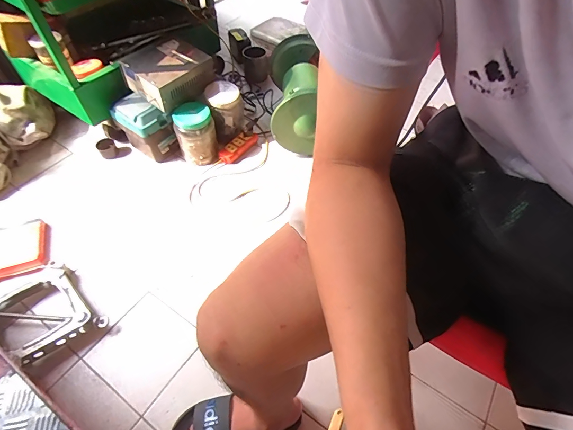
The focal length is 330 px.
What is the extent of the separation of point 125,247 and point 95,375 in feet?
1.061

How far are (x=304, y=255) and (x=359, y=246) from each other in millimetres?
66

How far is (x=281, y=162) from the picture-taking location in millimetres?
1097

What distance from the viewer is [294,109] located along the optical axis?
36.36 inches

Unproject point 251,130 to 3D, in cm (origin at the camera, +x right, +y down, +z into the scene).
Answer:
(-11.8, -28.5, 110.6)

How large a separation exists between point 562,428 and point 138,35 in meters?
1.299

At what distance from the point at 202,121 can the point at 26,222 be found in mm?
541

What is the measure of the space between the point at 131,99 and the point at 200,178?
11.57 inches

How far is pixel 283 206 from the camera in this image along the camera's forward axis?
3.206 ft

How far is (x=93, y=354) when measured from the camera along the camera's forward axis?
726 mm

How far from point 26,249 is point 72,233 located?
0.344 ft

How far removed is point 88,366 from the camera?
2.327 ft

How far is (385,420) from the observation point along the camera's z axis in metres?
0.186

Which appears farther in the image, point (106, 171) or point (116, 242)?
point (106, 171)

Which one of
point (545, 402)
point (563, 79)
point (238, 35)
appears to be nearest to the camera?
point (563, 79)

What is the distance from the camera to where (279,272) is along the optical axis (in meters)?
0.297

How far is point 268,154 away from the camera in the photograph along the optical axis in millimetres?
1105

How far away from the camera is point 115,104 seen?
92.3 centimetres

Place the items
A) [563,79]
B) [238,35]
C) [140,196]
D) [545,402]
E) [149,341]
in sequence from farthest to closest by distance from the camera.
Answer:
[238,35] → [140,196] → [149,341] → [545,402] → [563,79]

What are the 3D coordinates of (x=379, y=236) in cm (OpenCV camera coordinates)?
(7.4, 1.7, 26.4)

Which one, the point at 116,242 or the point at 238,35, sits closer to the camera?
the point at 116,242

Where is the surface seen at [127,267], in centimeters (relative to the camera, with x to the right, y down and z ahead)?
(-41.7, 13.8, 86.4)

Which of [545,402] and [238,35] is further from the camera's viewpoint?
[238,35]
